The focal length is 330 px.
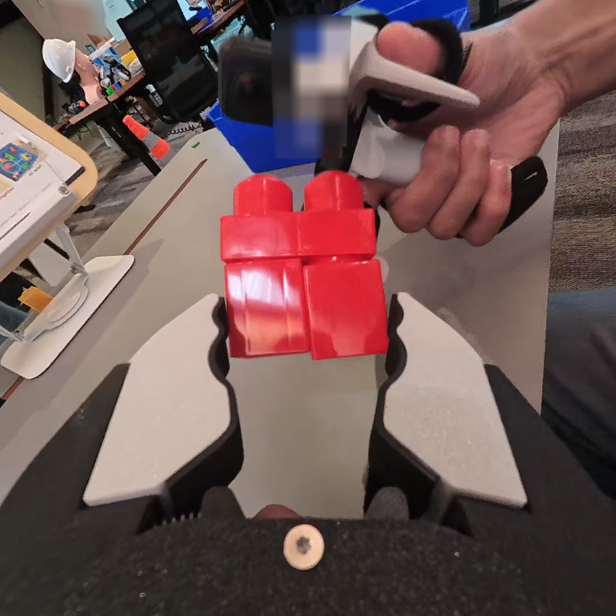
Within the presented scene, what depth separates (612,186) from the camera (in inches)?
42.45

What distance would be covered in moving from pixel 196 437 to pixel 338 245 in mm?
87

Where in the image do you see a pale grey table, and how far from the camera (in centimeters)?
[180,250], 48.5 centimeters

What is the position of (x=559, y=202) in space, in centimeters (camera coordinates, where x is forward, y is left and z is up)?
(113.0, -86.0, 35.8)

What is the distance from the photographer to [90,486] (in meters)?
0.060

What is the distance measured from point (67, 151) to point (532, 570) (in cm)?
60.1

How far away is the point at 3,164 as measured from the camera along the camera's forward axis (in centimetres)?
41.2

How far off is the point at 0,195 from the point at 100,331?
0.640 feet

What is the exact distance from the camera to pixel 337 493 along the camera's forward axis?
0.189m

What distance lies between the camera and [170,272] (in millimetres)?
456

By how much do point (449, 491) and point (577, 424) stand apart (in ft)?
1.335

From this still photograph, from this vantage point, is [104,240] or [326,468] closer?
[326,468]

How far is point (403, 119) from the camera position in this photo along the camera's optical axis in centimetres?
18.2

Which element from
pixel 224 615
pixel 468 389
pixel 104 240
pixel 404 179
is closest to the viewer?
pixel 224 615

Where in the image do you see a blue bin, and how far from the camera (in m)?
(417, 0), 0.437 m

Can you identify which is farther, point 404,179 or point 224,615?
point 404,179

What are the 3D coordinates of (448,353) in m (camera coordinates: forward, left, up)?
(0.092, -0.040, -0.013)

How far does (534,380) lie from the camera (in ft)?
0.594

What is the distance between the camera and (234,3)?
3234mm
